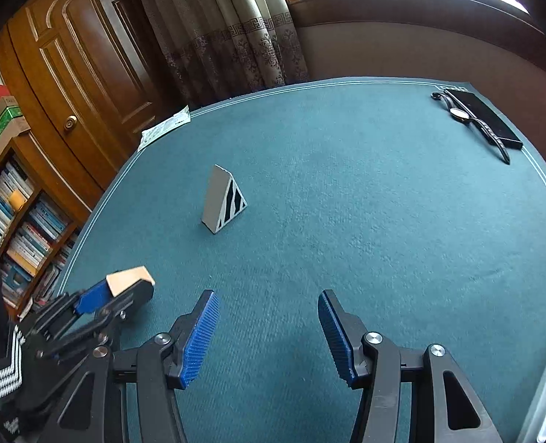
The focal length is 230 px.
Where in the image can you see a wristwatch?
[480, 122]

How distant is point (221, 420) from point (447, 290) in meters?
0.173

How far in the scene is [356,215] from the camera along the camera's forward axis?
17.2 centimetres

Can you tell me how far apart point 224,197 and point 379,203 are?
0.129 m

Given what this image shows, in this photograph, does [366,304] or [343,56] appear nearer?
[366,304]

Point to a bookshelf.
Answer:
[18, 212]

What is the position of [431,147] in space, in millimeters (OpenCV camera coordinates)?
(173, -84, 195)

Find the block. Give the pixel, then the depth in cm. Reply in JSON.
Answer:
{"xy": [127, 277], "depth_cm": 15.6}

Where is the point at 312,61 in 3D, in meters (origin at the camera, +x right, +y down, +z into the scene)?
(0.144, -0.587, 0.671)

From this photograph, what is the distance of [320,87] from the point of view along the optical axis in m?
0.359

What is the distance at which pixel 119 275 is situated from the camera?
15.4cm

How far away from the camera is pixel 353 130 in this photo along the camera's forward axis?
0.806ft

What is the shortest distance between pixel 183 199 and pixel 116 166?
3.290 feet

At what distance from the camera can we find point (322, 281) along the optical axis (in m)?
0.147

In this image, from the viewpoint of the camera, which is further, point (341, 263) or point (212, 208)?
point (212, 208)

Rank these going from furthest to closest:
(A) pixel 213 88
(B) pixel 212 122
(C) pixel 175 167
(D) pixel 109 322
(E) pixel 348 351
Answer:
(A) pixel 213 88
(B) pixel 212 122
(C) pixel 175 167
(D) pixel 109 322
(E) pixel 348 351

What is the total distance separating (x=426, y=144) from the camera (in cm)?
19.9

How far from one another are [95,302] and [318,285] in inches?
7.22

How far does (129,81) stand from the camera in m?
0.788

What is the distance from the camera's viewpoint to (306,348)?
0.400 feet
